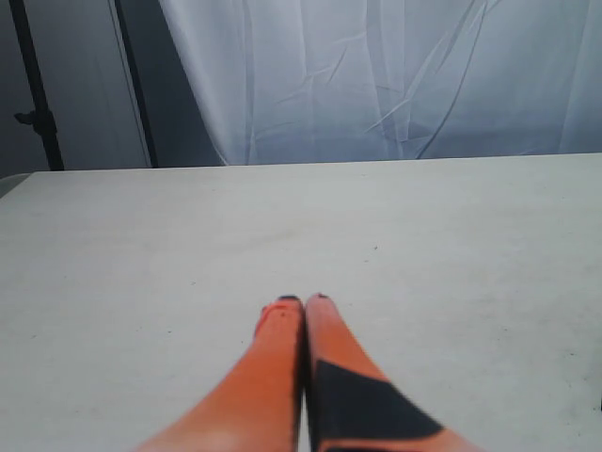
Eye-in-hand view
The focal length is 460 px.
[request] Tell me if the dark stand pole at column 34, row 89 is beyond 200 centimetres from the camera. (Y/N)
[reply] N.
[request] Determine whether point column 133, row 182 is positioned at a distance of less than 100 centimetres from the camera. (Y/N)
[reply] Y.
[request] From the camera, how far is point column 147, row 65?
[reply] 99.2 centimetres.
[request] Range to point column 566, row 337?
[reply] 36.8 centimetres.
